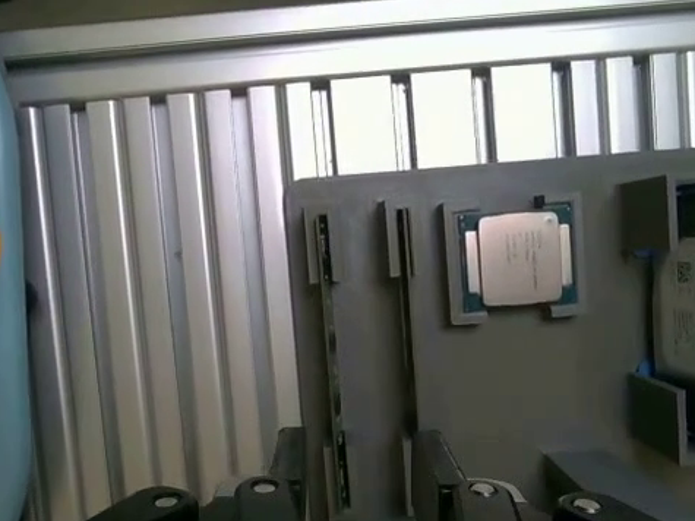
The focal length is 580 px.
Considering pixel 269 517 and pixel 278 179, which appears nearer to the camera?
pixel 269 517

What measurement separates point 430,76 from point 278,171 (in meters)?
0.088

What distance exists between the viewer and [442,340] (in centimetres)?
28.3

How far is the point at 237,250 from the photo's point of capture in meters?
0.285

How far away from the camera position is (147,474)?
11.08 inches

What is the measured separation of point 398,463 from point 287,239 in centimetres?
12.3

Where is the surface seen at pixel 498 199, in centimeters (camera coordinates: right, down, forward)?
(7.2, -2.9, 28.4)

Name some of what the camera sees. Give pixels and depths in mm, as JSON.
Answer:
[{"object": "ram", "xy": [332, 365], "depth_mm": 271}, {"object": "processor", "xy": [517, 262], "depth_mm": 270}]

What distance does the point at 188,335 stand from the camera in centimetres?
28.5

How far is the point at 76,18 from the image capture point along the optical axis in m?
1.100

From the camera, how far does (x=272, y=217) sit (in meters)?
0.285

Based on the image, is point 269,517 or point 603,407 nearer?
point 269,517

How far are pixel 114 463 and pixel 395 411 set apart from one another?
5.71 inches

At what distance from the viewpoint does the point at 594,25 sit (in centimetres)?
29.6

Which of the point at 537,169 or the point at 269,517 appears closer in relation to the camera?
the point at 269,517

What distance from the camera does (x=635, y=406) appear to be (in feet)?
0.933

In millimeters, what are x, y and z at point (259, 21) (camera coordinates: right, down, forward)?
(-43, -117, 283)

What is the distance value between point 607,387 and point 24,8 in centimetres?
123.9
